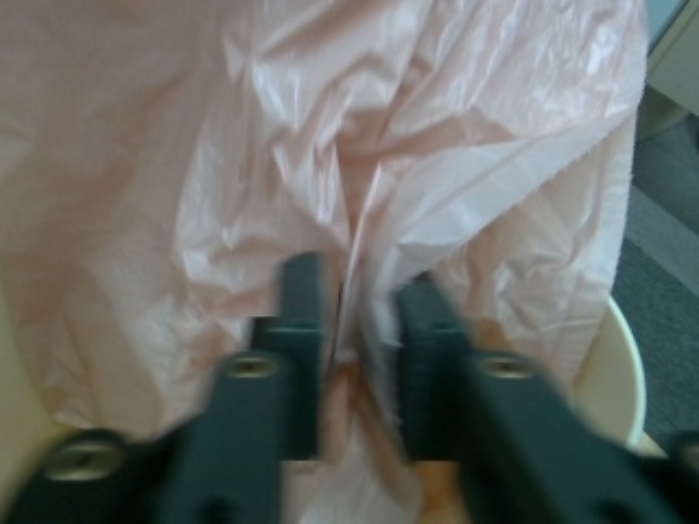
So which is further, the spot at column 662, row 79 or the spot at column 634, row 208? spot at column 634, row 208
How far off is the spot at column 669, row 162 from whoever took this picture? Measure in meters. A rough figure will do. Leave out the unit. 1.6
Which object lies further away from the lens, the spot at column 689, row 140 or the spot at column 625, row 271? spot at column 689, row 140
